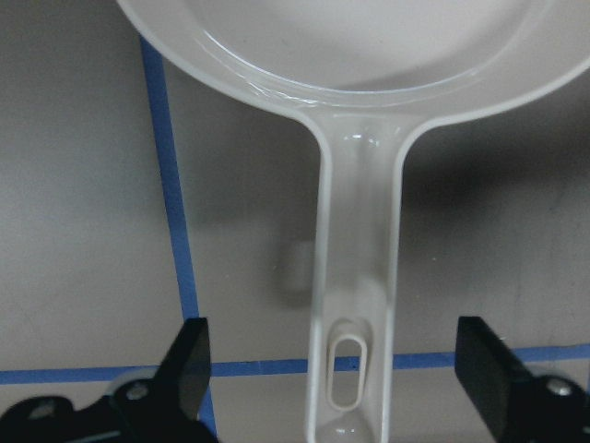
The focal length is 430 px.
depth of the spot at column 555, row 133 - 0.220m
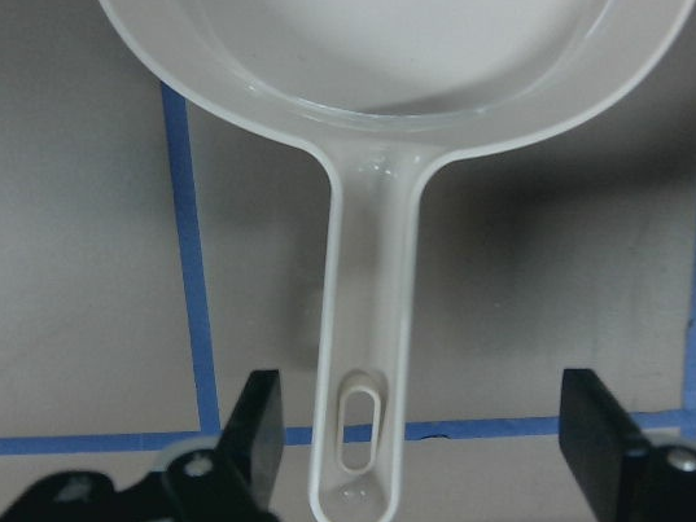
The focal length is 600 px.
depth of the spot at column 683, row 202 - 0.278m
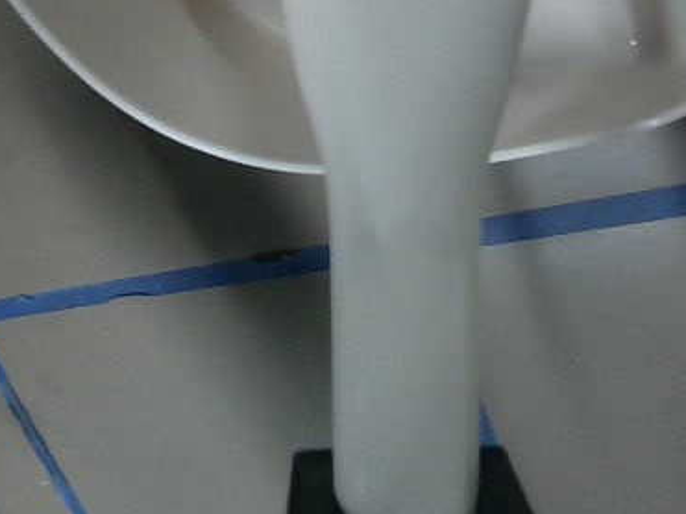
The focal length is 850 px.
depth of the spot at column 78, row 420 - 0.410m
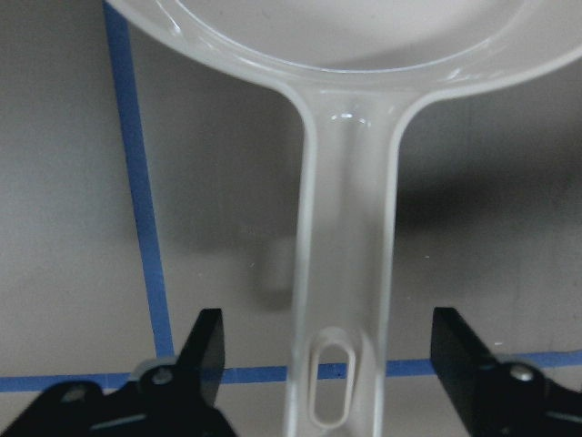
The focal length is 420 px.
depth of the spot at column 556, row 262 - 0.216m
